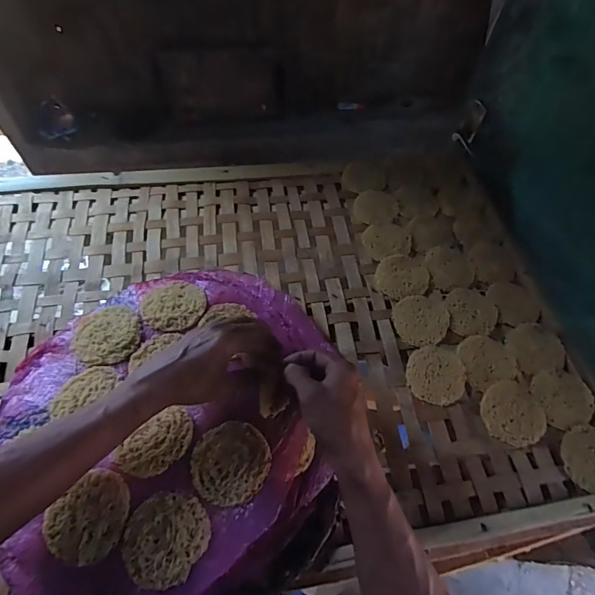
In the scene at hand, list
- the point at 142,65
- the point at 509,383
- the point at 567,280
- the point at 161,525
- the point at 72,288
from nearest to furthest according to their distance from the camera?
the point at 161,525
the point at 509,383
the point at 72,288
the point at 567,280
the point at 142,65

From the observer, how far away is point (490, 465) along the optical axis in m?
0.48

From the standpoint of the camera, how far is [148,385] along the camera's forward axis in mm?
395

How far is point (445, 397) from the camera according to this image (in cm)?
51.7

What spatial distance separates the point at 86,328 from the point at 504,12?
738 millimetres

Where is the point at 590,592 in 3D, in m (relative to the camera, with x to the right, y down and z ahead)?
(0.852, 0.853, 1.137)

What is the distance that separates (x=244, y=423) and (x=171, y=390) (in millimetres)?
92

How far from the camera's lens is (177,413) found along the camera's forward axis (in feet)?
1.50

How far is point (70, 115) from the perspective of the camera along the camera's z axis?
35.37 inches

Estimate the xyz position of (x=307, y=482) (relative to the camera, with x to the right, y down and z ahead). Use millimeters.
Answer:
(13, 199, 443)

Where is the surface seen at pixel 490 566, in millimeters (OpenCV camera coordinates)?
(571, 789, 1172)

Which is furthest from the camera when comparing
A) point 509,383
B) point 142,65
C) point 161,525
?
point 142,65

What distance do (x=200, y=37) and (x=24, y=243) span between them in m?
0.51

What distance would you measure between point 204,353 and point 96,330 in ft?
0.61

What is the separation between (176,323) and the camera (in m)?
0.51

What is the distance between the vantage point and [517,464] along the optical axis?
0.48 m

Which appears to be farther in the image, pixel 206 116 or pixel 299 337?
pixel 206 116

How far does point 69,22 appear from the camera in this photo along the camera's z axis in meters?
0.79

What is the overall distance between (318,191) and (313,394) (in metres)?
0.41

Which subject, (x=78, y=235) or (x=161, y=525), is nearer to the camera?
(x=161, y=525)

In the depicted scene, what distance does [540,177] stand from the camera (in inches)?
24.26

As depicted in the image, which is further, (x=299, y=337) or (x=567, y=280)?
(x=567, y=280)

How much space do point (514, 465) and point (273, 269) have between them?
1.356 feet
